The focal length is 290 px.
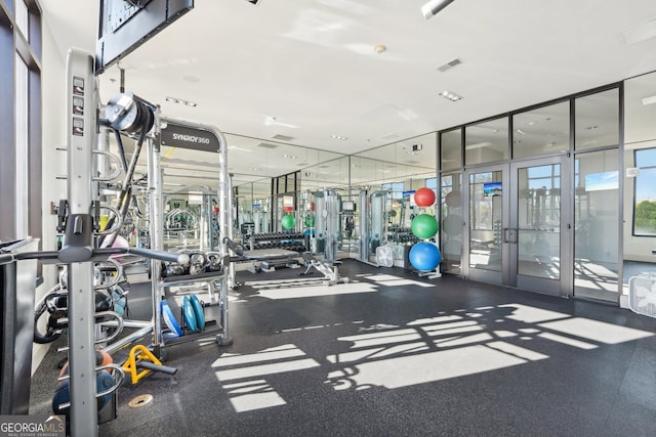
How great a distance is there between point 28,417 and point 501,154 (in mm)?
6587

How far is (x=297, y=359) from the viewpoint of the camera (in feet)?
8.60

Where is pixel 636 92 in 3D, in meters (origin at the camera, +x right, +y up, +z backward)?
(4.58, 1.87, -4.28)

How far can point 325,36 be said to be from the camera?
10.1ft

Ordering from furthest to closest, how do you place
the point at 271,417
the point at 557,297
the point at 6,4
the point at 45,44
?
1. the point at 557,297
2. the point at 45,44
3. the point at 6,4
4. the point at 271,417

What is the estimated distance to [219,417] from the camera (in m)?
1.86

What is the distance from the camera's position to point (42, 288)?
2.77 meters

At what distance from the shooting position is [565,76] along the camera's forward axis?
12.9 ft

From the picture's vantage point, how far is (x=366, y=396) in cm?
208

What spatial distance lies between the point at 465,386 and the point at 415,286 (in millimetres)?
3235

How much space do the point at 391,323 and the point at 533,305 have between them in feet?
7.78

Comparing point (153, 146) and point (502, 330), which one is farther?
point (502, 330)

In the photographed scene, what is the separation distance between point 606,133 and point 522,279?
2.60 meters

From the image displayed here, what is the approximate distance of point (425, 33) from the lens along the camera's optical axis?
303 centimetres

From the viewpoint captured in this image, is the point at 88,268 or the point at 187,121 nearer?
the point at 88,268

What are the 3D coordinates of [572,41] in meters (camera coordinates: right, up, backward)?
(2.66, 1.93, -3.13)

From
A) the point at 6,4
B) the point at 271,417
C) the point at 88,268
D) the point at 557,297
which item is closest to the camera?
the point at 88,268

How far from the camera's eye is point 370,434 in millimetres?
1706

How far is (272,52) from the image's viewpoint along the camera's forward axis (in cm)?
339

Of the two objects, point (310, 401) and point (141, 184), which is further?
point (141, 184)

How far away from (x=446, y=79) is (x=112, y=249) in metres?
4.34

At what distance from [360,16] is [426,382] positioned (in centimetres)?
333

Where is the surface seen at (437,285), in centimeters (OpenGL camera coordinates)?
(208, -127, -548)
